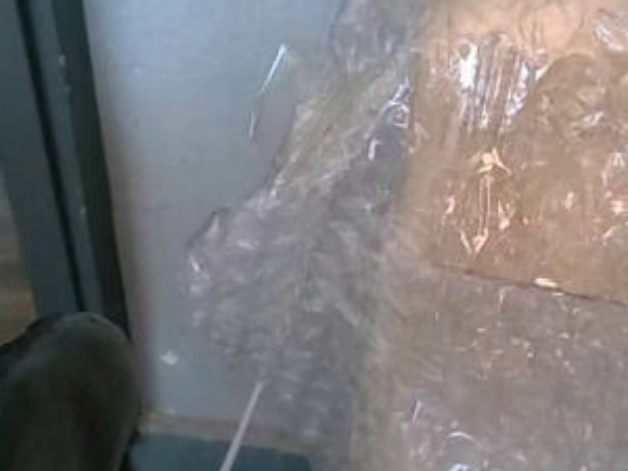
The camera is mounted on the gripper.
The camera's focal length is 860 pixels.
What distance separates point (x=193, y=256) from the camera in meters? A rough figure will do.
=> 0.19 metres.
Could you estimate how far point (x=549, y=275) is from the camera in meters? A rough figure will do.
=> 0.13 metres.
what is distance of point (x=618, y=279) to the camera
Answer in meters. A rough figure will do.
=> 0.13 metres.
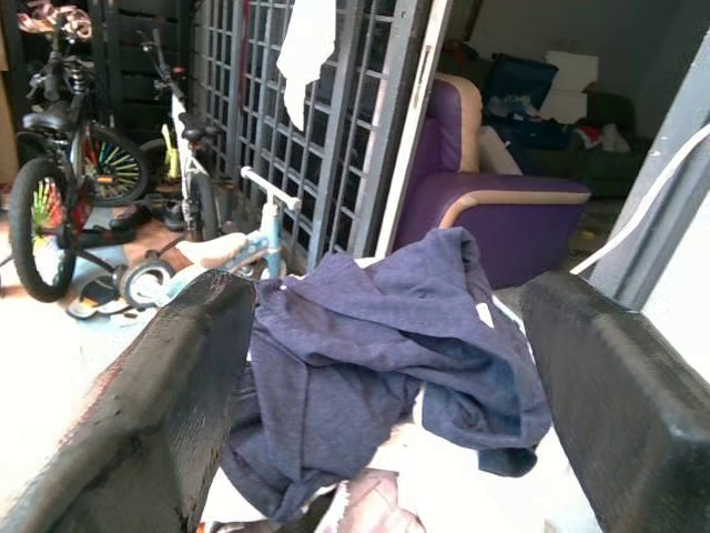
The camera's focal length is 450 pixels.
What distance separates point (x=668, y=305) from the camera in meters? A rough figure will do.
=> 0.73 metres.
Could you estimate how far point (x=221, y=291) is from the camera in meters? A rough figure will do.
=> 0.08 metres.
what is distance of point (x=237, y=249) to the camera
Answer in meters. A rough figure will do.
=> 1.41 metres.
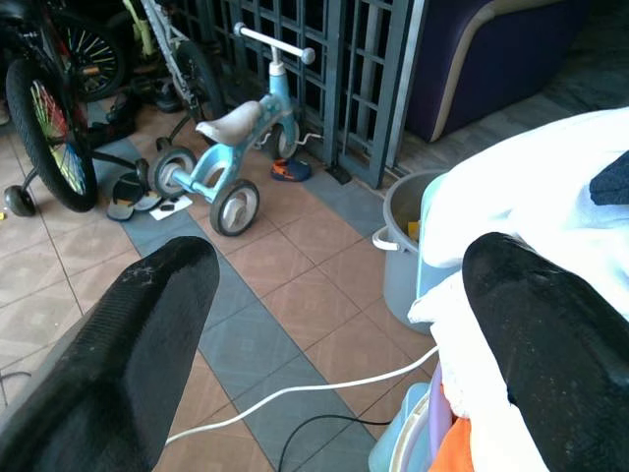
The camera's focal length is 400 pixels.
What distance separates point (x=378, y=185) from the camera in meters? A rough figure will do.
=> 1.31 metres.
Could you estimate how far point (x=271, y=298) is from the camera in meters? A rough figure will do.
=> 1.05 metres.
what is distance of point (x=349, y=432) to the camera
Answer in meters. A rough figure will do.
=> 0.83 metres.
